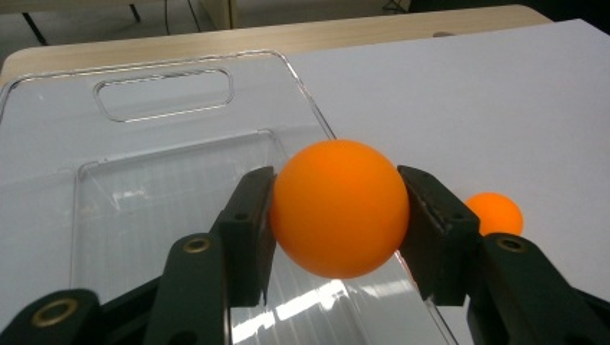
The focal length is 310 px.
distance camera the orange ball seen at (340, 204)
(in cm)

7.0 centimetres

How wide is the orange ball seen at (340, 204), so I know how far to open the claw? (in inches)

1.3 inches

